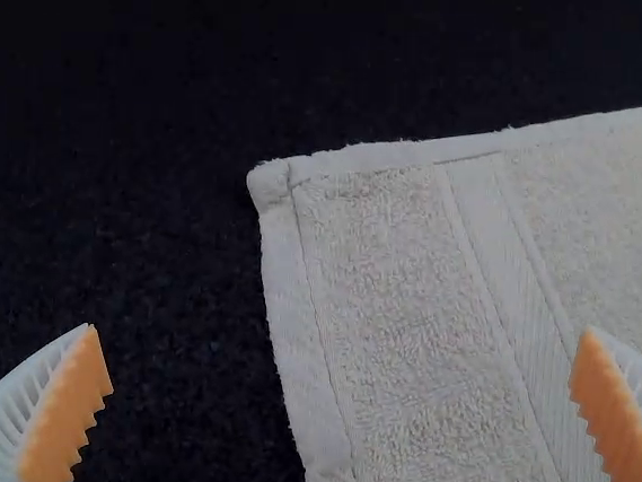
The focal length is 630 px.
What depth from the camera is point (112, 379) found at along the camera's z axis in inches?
6.18

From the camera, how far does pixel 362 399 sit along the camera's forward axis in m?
0.159

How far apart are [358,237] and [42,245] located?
0.319 feet

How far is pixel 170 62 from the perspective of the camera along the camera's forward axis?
211 millimetres

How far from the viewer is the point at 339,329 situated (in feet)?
0.549

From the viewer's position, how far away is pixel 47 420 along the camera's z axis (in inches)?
3.69

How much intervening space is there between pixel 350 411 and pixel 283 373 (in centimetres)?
2.0

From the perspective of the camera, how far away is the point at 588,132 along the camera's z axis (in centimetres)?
21.3

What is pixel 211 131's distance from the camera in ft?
0.649

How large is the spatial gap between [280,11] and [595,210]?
5.48 inches

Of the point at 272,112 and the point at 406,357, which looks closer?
the point at 406,357

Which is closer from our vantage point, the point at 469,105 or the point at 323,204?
the point at 323,204

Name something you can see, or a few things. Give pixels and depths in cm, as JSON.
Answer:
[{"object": "towel", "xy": [404, 298], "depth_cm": 17.5}]

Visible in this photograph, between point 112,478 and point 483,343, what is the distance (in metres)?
0.110

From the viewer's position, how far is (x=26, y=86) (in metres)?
0.202

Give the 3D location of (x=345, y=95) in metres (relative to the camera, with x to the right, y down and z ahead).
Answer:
(0.008, -0.050, 0.209)

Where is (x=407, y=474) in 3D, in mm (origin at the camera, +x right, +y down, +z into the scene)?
(22, 61, 151)

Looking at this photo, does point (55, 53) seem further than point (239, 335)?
Yes
